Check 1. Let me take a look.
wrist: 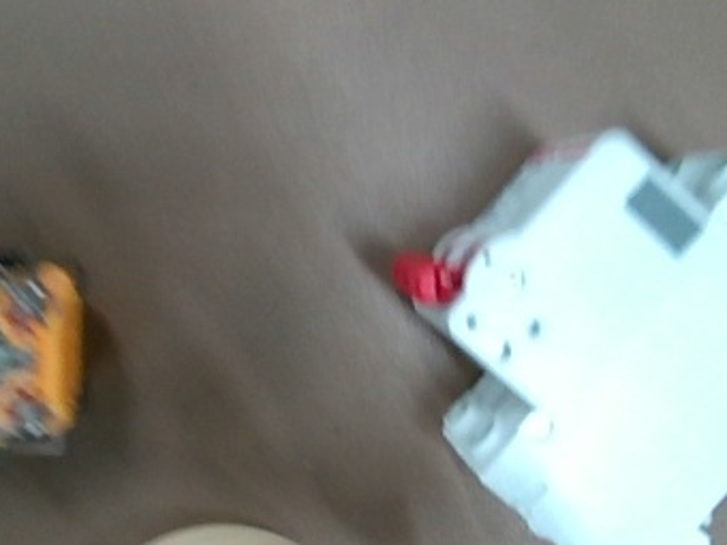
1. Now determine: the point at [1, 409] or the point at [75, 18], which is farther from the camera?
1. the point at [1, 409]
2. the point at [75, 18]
2
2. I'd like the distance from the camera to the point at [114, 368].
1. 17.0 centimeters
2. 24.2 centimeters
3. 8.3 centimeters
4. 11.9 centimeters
1
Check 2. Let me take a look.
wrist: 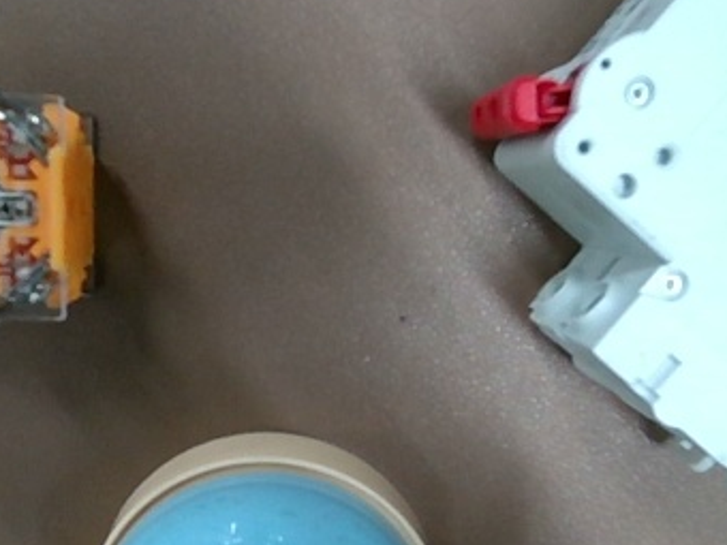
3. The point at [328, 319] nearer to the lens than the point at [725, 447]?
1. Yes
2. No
2
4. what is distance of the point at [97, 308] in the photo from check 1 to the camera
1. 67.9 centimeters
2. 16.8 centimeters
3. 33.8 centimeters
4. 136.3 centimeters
2
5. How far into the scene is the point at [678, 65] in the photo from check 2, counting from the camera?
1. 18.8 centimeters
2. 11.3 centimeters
2
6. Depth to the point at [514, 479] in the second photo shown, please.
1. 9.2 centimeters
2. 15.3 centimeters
2
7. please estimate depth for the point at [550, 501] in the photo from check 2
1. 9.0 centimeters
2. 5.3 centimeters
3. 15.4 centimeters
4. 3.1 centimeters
3
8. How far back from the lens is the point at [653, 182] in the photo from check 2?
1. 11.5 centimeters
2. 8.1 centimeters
1
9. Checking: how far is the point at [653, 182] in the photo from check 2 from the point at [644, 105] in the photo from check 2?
1.0 centimeters.
